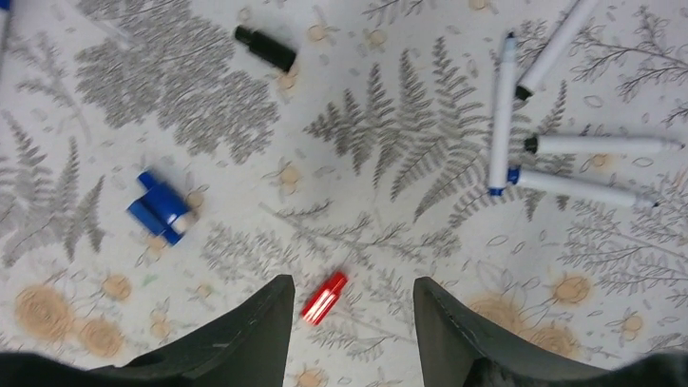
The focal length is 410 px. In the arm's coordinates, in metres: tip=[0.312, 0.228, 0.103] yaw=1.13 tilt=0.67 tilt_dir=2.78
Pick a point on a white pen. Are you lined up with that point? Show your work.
White pen: at (506, 78)
Where the gripper would land if lowered vertically: (365, 229)
Error right in the image ≈ 0.076 m
Error up in the image ≈ 0.085 m
Image right, in the arm's axes = (cos(yaw), sin(yaw)) = (cos(1.13), sin(1.13)) = (0.427, 0.904)
Image up, in the arm's axes = (-sin(yaw), cos(yaw)) = (-0.904, 0.427)
Move = error right × image right + error up × image up = 0.076 × (0.427, 0.904) + 0.085 × (-0.904, 0.427) = (-0.044, 0.105) m
Target = tip + move = (0.312, 0.228) + (-0.044, 0.105) = (0.268, 0.333) m
Distance to move = √((-0.044)² + 0.105²) = 0.114 m
Lined up (within 0.02 m)? 0.114 ≥ 0.02, so no
